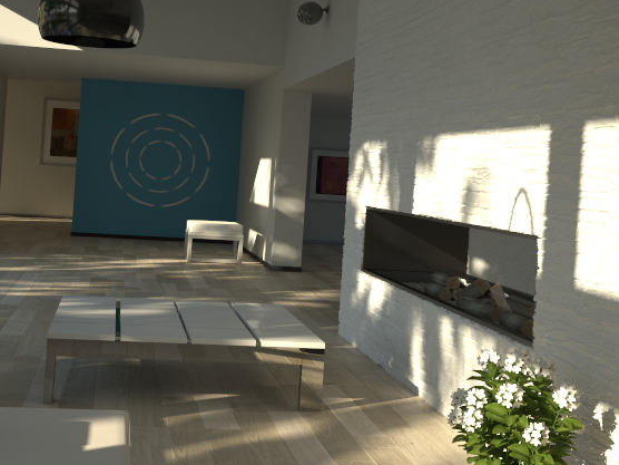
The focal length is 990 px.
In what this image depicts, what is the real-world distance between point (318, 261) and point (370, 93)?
20.1 feet

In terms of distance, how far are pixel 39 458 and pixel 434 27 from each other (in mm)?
3355

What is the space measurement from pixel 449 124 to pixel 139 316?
5.81 feet

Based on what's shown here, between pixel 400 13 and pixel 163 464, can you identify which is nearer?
pixel 163 464

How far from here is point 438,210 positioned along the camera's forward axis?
4.80m

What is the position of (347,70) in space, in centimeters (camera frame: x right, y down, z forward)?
(33, -137, 831)

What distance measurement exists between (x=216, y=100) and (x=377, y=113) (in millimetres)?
8116

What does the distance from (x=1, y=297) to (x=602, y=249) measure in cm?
525

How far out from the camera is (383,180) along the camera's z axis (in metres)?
5.80

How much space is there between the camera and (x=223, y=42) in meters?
10.4

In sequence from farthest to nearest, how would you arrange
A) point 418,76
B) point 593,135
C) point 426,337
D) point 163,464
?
point 418,76 → point 426,337 → point 163,464 → point 593,135

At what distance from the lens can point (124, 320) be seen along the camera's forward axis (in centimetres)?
471

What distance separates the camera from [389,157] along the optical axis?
18.7ft

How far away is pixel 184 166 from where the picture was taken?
13.8 m

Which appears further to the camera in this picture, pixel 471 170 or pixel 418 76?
pixel 418 76

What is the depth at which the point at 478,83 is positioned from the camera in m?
4.33

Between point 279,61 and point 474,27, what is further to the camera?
point 279,61

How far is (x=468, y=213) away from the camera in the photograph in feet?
14.4

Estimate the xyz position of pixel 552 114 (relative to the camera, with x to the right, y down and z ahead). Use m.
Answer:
(0.88, -0.43, 3.58)

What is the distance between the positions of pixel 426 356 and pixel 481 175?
3.43ft

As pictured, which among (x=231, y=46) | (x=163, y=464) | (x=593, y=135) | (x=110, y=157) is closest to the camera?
(x=593, y=135)

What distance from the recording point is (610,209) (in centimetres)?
315

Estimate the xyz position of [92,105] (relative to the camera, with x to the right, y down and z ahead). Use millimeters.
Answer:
(-3009, -1759, 13519)
